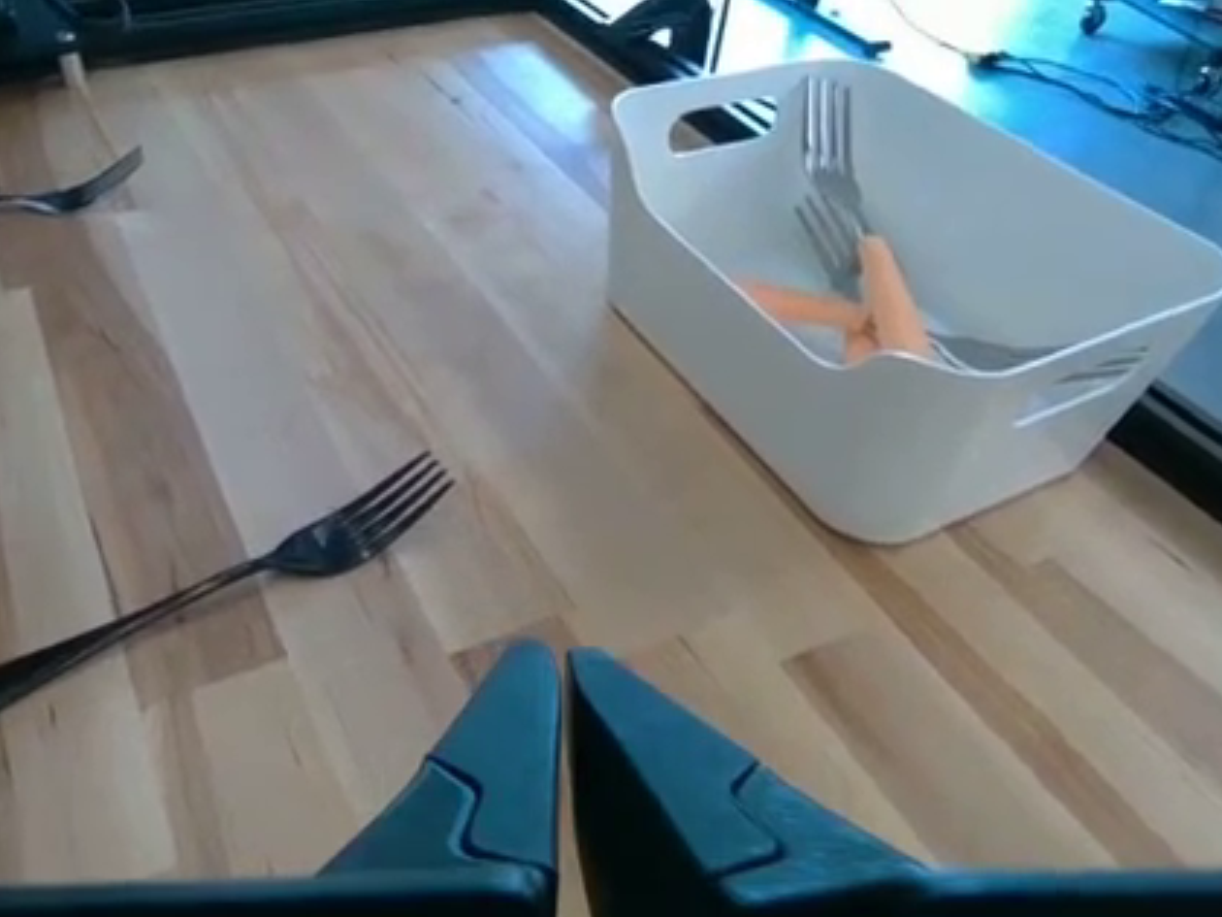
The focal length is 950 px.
For a robot that picked up the dark fork at column 173, row 601, which way would it carry it to reach the white tray at column 912, row 432, left or right in the frame?

right

On screen, must the white tray at column 912, row 432 move down or up to reach the dark fork at column 173, row 601?

down

Hey, can you tell me if the white tray at column 912, row 432 is narrower than 30 centimeters? (Y/N)

Y

